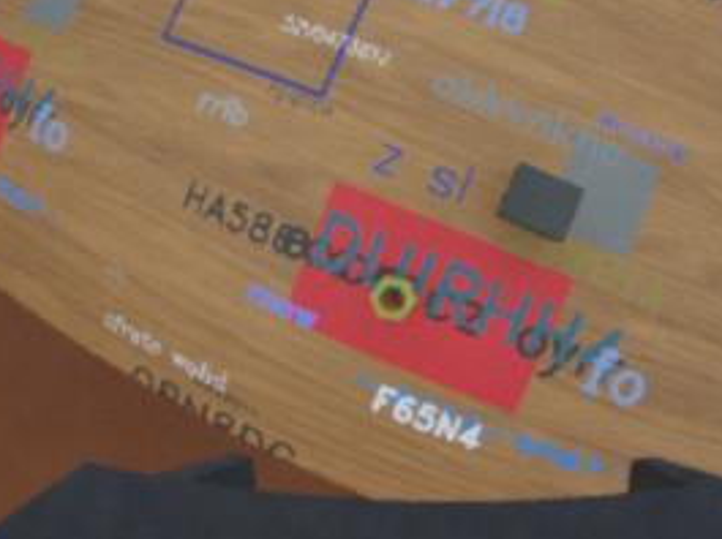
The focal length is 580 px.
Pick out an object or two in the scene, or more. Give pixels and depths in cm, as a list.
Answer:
- block [540,202]: 23.6 cm
- nut [380,303]: 27.7 cm

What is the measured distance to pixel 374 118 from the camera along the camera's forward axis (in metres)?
0.28

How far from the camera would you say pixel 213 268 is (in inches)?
11.93

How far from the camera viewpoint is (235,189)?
11.72 inches

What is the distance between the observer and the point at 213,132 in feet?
0.98

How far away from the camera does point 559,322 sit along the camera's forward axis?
27.1 centimetres

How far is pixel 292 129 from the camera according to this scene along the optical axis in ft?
0.95

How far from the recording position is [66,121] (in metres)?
0.32

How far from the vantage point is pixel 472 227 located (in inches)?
10.85

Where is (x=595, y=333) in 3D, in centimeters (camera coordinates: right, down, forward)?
(11.5, 3.4, 26.8)
